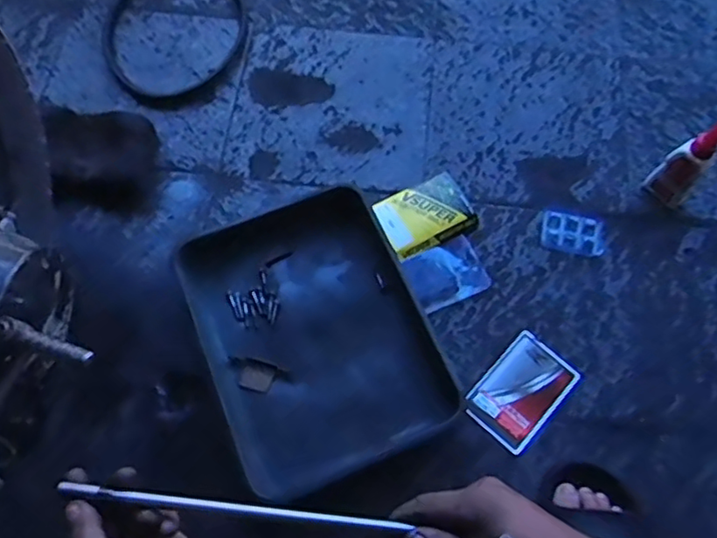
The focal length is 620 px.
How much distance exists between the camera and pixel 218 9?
39.51 inches

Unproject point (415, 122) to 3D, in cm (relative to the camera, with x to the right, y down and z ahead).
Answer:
(8.5, -21.8, 91.9)

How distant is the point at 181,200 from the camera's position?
2.846 ft

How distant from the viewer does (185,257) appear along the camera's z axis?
2.566 ft

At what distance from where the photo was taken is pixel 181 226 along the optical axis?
85.4 centimetres

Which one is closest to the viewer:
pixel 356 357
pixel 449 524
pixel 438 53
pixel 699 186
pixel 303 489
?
pixel 449 524

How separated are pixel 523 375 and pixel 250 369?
0.340 metres

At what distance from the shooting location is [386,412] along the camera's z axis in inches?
29.02

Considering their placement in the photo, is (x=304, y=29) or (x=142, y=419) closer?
(x=142, y=419)

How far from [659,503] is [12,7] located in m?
1.189

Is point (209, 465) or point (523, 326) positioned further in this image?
point (523, 326)

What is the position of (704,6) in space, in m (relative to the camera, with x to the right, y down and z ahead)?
(0.565, -0.429, 1.009)

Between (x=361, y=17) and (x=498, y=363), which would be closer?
(x=498, y=363)

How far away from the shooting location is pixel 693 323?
2.640ft

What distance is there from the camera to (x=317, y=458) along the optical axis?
2.343 ft

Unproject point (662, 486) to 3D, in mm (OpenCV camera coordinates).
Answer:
(352, 253, 715)

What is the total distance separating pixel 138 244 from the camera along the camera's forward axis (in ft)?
2.749

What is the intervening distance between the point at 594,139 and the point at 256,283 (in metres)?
0.532

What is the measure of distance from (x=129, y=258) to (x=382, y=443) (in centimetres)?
41.7

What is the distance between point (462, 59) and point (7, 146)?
646mm

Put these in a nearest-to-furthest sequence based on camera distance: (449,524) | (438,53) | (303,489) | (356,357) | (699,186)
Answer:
(449,524) → (303,489) → (356,357) → (699,186) → (438,53)

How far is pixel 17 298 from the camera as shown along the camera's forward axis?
0.461 m

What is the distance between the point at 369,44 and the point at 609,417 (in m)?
0.649
